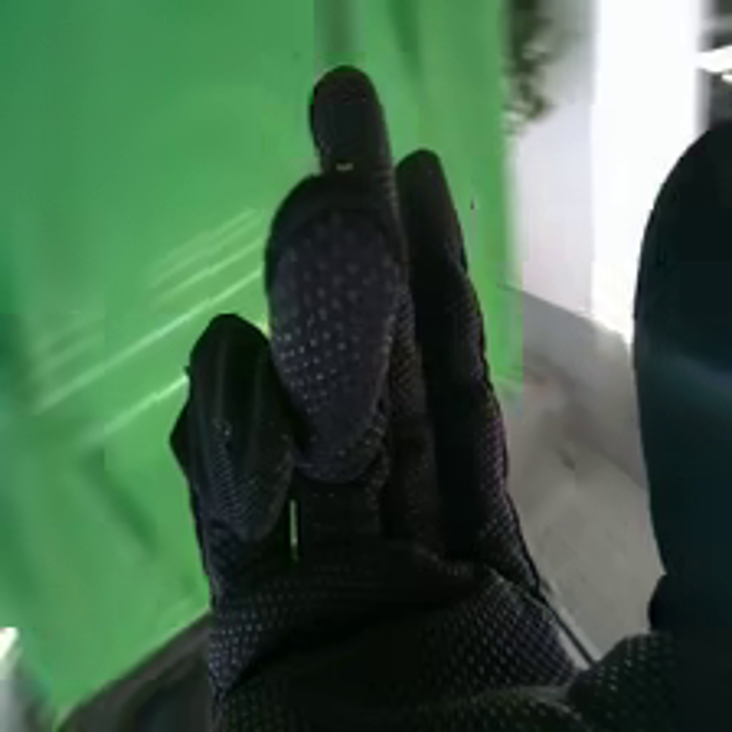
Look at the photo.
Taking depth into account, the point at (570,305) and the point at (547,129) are 1.07 metres apart.
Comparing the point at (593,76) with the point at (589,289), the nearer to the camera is the point at (593,76).
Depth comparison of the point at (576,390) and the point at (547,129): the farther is the point at (576,390).
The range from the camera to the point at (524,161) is 3.47 metres.
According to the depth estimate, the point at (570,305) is 3.70 metres from the camera.
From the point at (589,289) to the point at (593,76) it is 1.14 metres.
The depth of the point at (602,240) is 3.27 metres.
